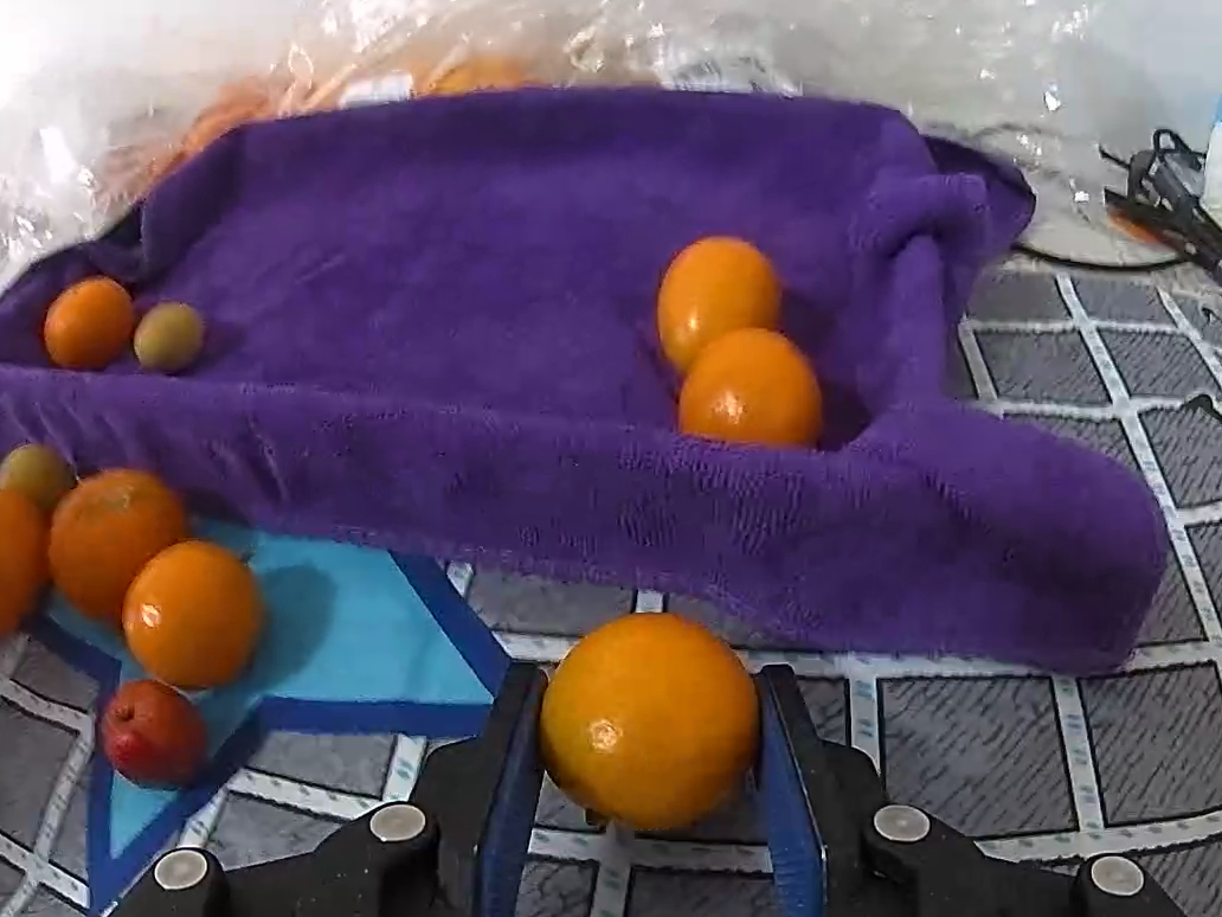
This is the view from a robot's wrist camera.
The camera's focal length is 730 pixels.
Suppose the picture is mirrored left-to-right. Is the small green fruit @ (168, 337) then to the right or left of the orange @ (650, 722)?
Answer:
right
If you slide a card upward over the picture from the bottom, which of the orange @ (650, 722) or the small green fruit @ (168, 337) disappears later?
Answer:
the small green fruit
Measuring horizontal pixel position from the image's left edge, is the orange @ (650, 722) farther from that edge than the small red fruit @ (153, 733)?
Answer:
yes
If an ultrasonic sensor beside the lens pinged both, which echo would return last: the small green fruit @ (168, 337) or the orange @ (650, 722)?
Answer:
the small green fruit
